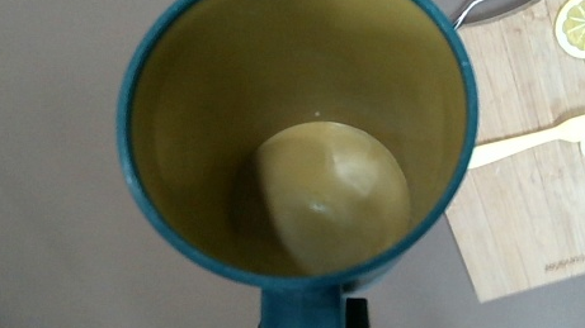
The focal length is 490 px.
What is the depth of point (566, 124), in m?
0.491
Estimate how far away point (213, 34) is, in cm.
12.5
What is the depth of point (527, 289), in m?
0.607
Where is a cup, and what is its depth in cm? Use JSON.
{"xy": [284, 42], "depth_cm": 14.1}
